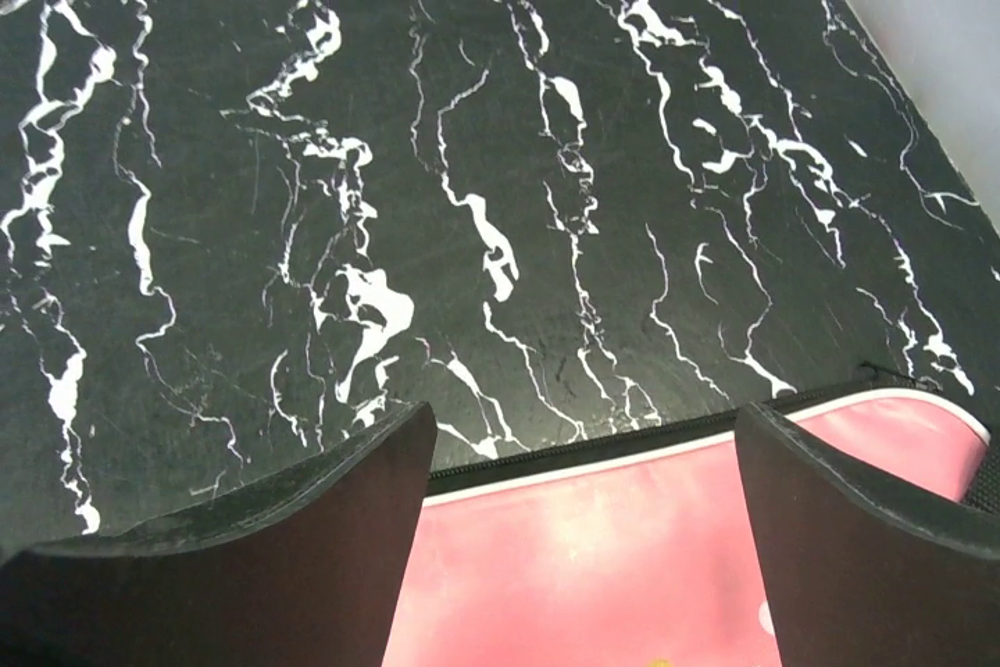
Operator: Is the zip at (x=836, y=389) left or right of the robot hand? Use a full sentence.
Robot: Aligning the TCP with the zip at (x=836, y=389) requires a shift to the right.
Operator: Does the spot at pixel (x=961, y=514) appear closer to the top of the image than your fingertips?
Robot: No.
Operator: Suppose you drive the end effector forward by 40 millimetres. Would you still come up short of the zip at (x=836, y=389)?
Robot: Yes.
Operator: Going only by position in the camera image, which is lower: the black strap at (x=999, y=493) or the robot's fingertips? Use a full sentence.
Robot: The black strap at (x=999, y=493) is lower in the camera image.
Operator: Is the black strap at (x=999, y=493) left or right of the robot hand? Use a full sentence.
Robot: With respect to the fingers, the black strap at (x=999, y=493) is located on the right.
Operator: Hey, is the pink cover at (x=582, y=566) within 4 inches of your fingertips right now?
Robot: Yes.
